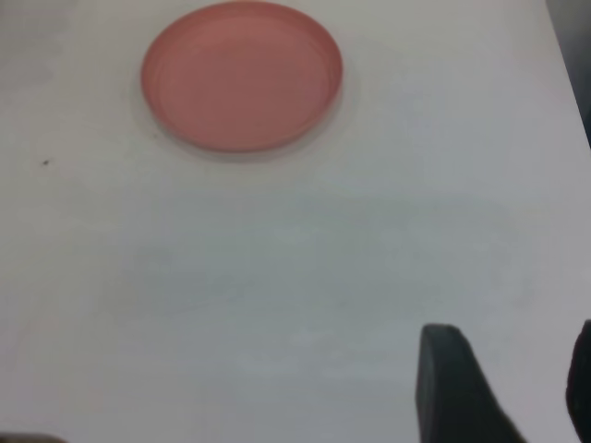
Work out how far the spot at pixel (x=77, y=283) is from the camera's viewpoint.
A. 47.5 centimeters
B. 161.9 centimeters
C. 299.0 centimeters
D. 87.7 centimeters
A

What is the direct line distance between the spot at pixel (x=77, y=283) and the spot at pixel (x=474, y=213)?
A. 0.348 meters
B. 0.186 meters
A

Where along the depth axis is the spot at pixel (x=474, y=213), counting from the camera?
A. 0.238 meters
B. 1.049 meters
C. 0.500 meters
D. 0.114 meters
C

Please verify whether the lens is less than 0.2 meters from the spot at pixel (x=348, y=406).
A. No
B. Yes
A

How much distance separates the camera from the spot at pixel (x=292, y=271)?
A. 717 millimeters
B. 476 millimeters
B

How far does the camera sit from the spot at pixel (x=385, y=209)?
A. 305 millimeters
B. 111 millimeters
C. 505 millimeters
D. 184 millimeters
C

